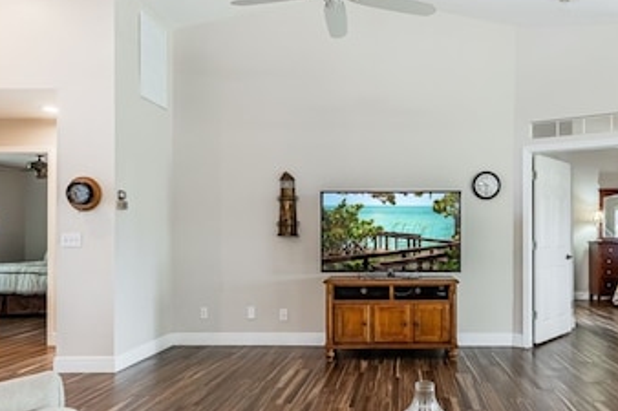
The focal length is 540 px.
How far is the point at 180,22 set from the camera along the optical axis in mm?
6146

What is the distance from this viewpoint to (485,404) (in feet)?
11.6

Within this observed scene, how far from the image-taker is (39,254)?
1148 cm

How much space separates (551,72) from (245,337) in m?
4.21

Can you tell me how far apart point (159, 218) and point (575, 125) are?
433 centimetres

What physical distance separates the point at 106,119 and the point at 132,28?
95 cm

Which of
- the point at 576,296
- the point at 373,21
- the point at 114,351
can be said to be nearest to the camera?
the point at 114,351

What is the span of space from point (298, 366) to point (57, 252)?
2.27 metres

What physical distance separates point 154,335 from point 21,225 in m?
6.84

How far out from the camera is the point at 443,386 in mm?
4059

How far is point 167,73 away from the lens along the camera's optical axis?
239 inches

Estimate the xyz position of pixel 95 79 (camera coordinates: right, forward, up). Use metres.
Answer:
(-1.75, 5.01, 1.04)

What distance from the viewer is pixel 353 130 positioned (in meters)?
5.86

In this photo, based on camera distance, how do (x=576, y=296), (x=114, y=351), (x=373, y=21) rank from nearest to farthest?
1. (x=114, y=351)
2. (x=373, y=21)
3. (x=576, y=296)

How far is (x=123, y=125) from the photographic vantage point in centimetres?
514

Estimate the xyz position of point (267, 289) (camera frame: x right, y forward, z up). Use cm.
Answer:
(-41, 589, -91)

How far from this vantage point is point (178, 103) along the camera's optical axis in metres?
6.18

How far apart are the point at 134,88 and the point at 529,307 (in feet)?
14.4

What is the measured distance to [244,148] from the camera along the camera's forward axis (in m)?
6.04

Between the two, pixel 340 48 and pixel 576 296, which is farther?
pixel 576 296

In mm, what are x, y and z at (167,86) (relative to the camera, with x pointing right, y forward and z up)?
(-1421, 6059, 1214)
